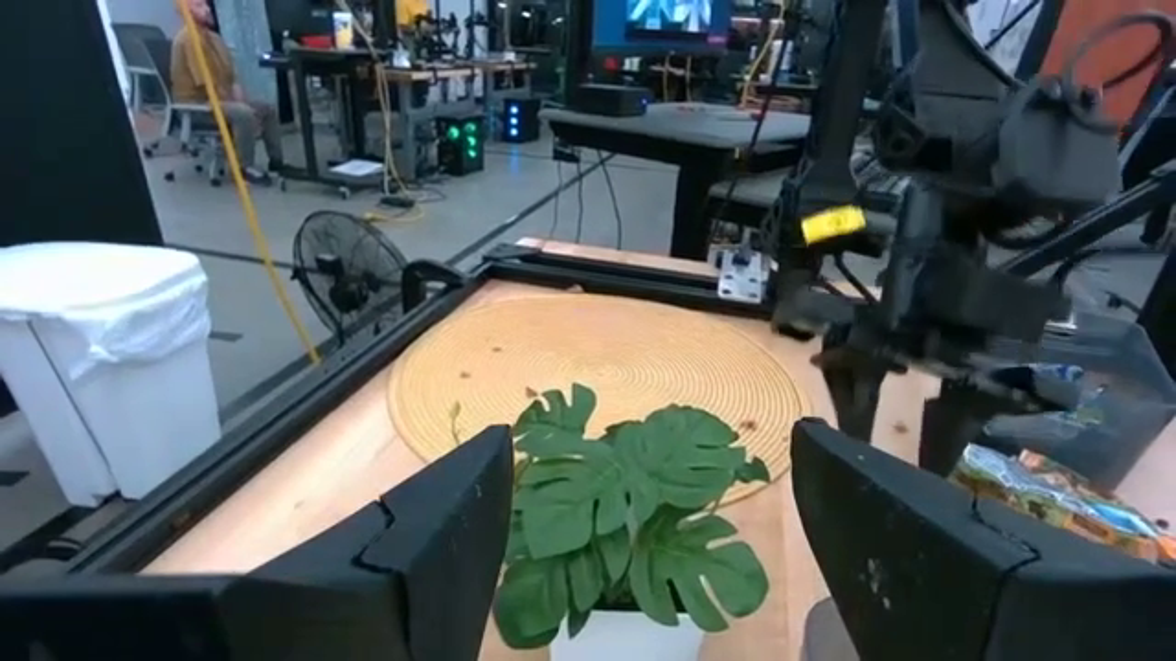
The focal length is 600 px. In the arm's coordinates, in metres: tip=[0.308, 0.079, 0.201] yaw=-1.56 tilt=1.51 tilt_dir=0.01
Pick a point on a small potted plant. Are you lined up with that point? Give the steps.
Small potted plant: pixel (627, 515)
Spot straight below the gripper: below the image
Error right in the image ~ 0.007 m
Error up in the image ~ 0.074 m
Image right, in the arm's axes = (cos(yaw), sin(yaw)) = (cos(-1.56), sin(-1.56)) = (0.011, -1.000)
Image up, in the arm's axes = (-sin(yaw), cos(yaw)) = (1.000, 0.011)
Move = error right * image right + error up * image up = 0.007 * (0.011, -1.000) + 0.074 * (1.000, 0.011) = (0.074, -0.006) m
Target = tip + move = (0.308, 0.079) + (0.074, -0.006) = (0.382, 0.073) m
Distance to move = sqrt(0.074**2 + (-0.006)**2) = 0.074 m
Lined up (within 0.02 m)? 0.074 >= 0.02, so no
